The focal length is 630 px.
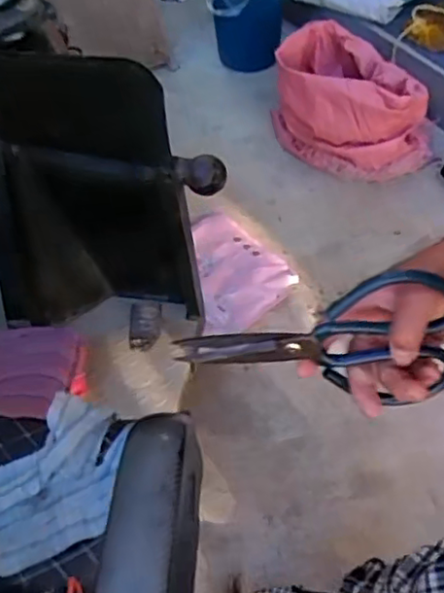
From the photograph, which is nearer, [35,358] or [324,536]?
[35,358]

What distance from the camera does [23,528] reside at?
1.968 ft

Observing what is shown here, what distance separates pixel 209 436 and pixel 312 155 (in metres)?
0.81

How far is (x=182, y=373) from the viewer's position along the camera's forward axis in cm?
113.4

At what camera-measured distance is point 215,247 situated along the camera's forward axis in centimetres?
158.9

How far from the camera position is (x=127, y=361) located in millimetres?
1141

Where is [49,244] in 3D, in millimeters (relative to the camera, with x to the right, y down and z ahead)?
(-297, -90, 1098)

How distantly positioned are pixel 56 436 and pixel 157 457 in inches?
8.05

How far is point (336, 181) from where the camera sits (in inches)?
67.60

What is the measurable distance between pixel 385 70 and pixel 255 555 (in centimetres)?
123.1

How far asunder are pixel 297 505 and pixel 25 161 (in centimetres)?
78.6

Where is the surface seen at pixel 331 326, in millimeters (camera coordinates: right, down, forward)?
(77, 21, 444)

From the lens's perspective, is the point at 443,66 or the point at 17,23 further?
the point at 443,66

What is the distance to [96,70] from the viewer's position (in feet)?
2.55

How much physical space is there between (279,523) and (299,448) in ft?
0.54

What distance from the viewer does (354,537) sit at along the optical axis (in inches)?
45.60

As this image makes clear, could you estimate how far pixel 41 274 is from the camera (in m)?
1.13

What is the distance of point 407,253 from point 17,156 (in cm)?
104.1

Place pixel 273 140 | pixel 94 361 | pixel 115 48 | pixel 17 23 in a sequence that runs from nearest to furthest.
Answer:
pixel 17 23
pixel 94 361
pixel 273 140
pixel 115 48

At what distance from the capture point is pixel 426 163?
5.540ft

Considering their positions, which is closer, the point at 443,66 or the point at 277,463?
the point at 277,463

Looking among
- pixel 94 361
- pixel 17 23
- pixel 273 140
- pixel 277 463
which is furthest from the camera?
pixel 273 140

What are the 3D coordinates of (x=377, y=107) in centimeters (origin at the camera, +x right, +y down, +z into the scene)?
(37.0, -45.0, 148.7)
